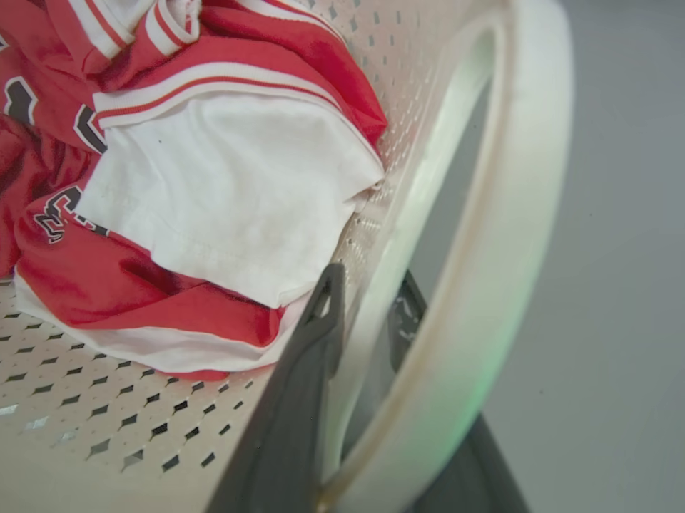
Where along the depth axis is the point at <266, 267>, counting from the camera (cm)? 20.3cm
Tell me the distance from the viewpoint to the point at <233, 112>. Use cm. 17.7cm
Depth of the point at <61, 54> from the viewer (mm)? 190mm
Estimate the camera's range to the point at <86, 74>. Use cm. 18.1cm
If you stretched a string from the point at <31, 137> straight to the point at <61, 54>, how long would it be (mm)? 58mm
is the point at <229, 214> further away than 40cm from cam No
